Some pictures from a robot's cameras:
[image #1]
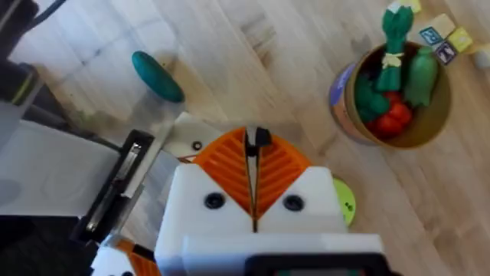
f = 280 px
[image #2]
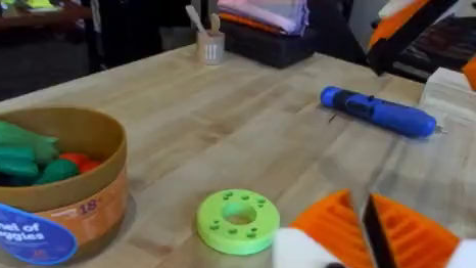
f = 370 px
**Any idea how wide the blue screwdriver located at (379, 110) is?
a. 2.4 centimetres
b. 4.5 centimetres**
b.

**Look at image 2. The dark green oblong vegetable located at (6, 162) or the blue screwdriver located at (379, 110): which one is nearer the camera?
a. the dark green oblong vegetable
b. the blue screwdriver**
a.

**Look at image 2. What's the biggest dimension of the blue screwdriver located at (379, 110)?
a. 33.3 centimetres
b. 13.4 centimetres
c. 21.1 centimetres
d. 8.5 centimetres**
c.

